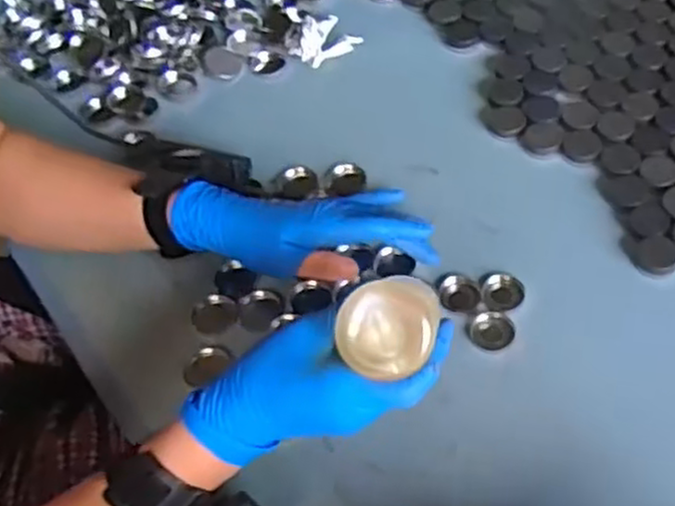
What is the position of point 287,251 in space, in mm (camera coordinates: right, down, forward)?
(-32, 1, 560)

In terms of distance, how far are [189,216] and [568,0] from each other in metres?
0.447

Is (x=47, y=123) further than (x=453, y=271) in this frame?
Yes

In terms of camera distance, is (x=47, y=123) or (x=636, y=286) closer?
(x=636, y=286)

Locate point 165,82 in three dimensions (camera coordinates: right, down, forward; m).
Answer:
(-0.154, -0.159, 0.763)

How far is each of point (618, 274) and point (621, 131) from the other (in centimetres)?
15.3

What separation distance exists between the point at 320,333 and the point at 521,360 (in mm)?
174

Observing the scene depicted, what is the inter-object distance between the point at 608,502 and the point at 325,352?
0.226 meters

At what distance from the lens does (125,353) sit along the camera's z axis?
0.593 metres

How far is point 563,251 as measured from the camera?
56.4 cm

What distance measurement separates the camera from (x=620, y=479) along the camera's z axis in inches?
18.22

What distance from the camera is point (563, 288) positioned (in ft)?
1.787

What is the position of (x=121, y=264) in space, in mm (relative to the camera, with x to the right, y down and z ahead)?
(-166, 13, 632)

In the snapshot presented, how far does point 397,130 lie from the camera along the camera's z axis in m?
0.689

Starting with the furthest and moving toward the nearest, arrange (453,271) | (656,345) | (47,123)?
1. (47,123)
2. (453,271)
3. (656,345)

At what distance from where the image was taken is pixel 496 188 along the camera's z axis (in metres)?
0.621

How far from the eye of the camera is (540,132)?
643 mm

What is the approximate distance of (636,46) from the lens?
681 millimetres

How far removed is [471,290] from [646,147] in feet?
0.689

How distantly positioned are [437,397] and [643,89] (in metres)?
0.361

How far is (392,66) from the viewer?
732 millimetres

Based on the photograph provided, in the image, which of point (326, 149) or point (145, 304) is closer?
point (145, 304)

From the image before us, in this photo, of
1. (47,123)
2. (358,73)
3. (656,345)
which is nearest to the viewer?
(656,345)
